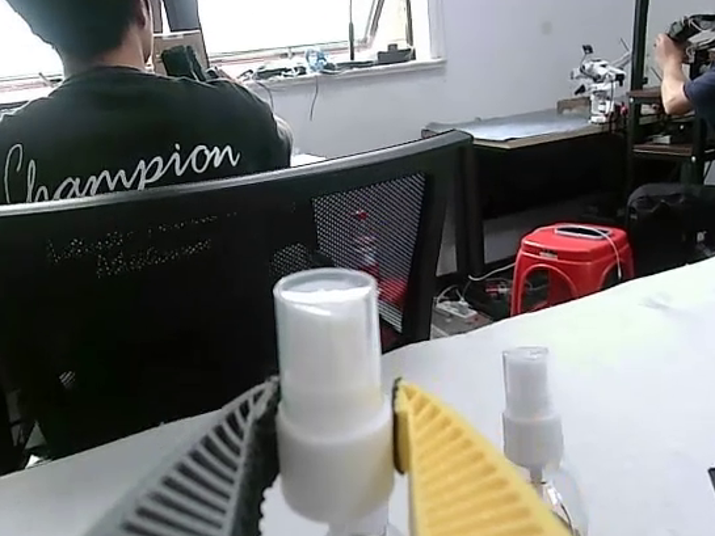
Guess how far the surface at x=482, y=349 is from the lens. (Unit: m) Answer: Approx. 0.539 meters
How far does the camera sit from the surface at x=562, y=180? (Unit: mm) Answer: Approx. 2221 millimeters
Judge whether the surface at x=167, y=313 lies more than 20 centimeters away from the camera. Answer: Yes
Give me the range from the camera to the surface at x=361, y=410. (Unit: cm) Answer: Approx. 11.3 centimeters
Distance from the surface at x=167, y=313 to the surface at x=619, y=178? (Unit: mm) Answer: Approx. 1979 millimeters
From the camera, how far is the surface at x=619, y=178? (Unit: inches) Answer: Approx. 84.7 inches
